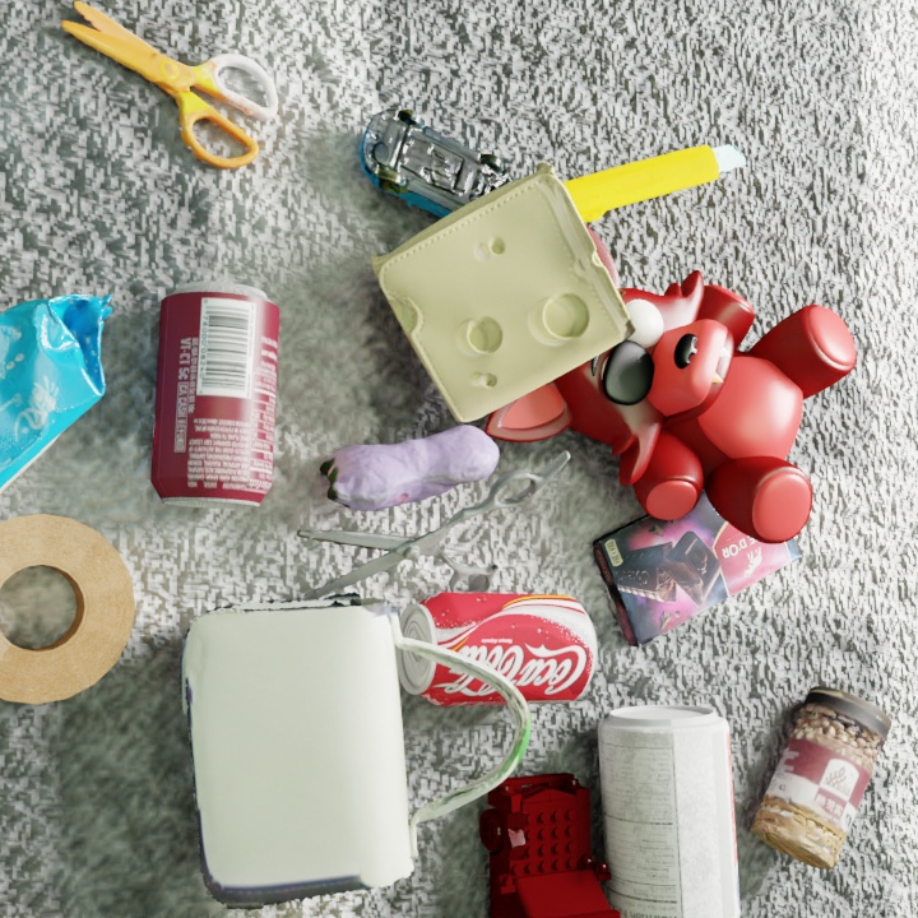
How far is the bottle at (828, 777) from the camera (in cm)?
76.9
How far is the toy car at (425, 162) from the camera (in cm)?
70.4
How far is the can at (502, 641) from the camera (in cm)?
67.5
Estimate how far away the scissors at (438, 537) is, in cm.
65.1
